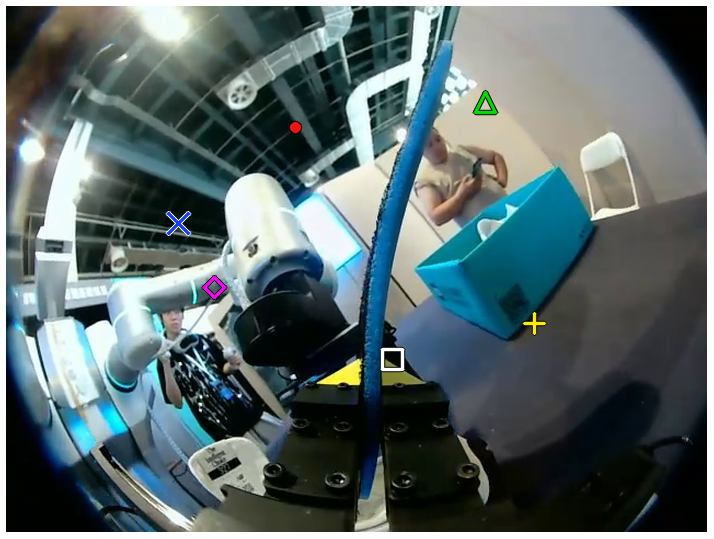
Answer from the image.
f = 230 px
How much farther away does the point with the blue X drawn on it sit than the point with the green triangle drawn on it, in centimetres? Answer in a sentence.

That's about 198cm.

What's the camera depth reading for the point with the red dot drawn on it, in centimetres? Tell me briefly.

About 402cm.

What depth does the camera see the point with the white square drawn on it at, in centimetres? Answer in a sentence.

It's 19cm away.

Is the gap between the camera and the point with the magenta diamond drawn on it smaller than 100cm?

yes

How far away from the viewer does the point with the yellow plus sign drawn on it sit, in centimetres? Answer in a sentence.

It's roughly 27cm from the lens.

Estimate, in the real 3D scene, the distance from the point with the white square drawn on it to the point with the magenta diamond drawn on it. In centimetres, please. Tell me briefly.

Best guess: 58cm.

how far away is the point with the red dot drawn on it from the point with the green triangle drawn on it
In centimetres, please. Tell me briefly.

Best guess: 394cm.

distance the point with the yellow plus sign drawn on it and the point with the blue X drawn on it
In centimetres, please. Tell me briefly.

Close to 573cm.

